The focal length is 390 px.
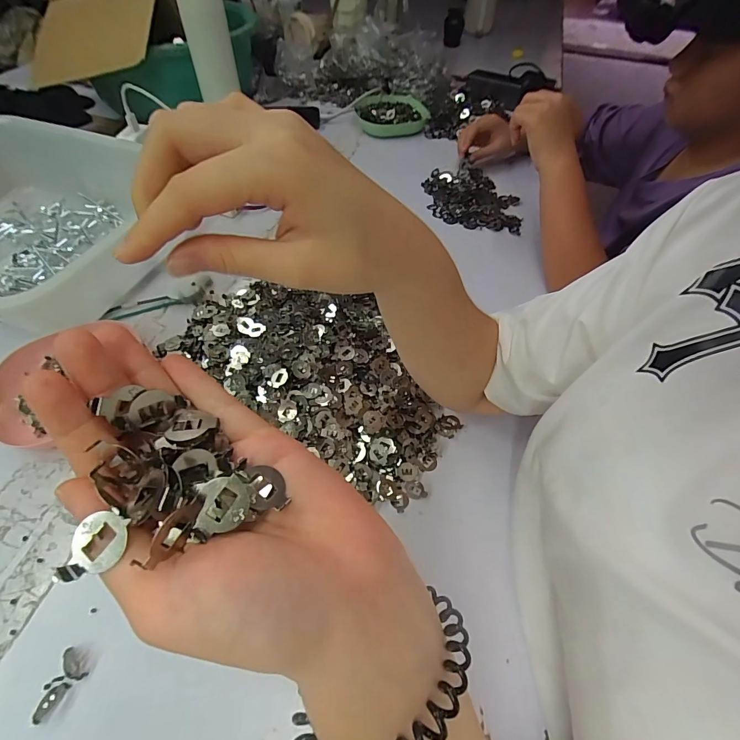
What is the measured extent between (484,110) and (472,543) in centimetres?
81.8

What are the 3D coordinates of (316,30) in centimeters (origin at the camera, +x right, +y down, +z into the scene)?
(-14.3, -90.2, 103.4)

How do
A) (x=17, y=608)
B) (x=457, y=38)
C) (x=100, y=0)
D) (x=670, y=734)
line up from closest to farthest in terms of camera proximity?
(x=670, y=734) → (x=17, y=608) → (x=100, y=0) → (x=457, y=38)

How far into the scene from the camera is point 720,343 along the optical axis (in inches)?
6.68

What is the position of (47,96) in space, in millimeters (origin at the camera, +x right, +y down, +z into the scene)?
(-689, -584, 831)

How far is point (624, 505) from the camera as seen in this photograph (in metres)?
0.188

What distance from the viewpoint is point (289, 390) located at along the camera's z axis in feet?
1.189

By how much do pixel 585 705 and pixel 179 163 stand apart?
0.968ft

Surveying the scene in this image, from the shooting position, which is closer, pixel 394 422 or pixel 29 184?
pixel 394 422

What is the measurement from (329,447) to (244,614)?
0.243 m

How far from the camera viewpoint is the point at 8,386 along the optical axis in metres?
0.382

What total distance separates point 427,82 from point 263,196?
3.044 feet

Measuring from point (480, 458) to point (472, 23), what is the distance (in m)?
1.405

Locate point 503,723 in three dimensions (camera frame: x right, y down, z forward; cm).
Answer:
(8.9, 23.4, 25.7)

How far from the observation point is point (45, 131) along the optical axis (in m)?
0.540

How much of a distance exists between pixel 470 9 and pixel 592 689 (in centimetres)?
156.0

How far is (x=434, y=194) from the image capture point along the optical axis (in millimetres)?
648

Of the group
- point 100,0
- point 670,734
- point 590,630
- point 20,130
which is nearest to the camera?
point 670,734

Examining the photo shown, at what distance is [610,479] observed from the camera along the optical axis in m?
0.198

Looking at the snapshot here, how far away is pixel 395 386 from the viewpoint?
1.300ft

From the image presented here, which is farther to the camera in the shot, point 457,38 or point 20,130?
point 457,38

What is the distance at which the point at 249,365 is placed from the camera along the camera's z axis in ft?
1.237

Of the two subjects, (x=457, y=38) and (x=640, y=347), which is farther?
(x=457, y=38)
